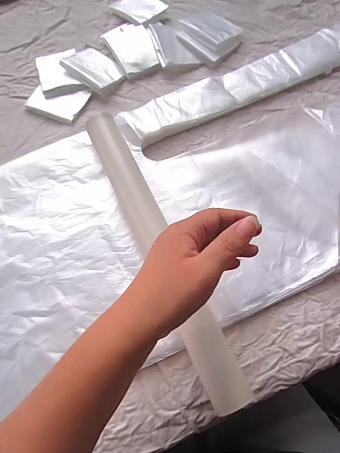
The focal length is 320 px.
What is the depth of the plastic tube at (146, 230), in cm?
37.1
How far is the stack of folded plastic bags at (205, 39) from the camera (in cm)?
49.9
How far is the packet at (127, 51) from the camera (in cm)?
49.6
